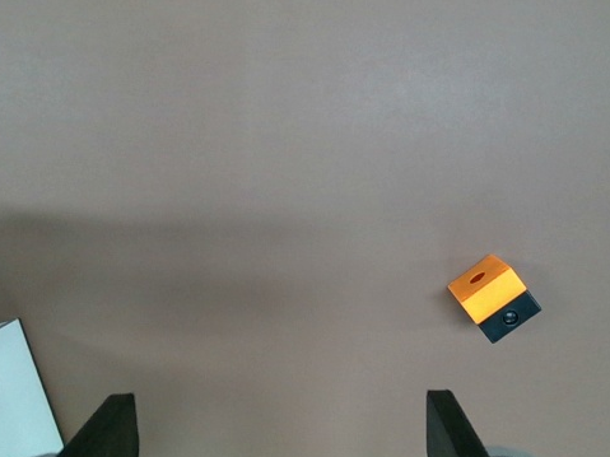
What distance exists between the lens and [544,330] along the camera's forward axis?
0.648m

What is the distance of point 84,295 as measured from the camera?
2.240 feet

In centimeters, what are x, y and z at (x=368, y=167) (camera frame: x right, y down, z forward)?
(8.1, -7.8, 62.6)

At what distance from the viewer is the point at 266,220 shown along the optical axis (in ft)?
2.124

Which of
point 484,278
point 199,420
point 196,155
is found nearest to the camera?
point 484,278

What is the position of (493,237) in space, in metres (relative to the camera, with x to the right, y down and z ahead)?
(0.244, 0.011, 0.631)

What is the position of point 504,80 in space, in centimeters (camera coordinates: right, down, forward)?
(24.6, -18.2, 59.7)

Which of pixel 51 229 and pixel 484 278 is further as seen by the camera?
pixel 51 229

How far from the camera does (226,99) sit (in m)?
0.624

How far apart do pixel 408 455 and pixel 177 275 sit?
1.342ft

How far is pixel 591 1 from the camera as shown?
57.4 cm

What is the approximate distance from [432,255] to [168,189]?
356 millimetres

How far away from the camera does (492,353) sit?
2.161 feet

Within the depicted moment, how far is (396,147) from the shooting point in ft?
2.034

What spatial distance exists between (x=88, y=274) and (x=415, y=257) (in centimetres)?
44.2

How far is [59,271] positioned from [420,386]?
0.520m

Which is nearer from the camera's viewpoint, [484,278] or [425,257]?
[484,278]

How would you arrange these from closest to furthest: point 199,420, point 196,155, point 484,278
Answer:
point 484,278 → point 196,155 → point 199,420

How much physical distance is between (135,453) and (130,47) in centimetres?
57.8

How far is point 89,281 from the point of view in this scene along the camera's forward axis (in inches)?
26.72

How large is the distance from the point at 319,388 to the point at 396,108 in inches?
15.38

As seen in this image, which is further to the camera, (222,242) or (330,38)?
(222,242)

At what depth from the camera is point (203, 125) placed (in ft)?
2.071
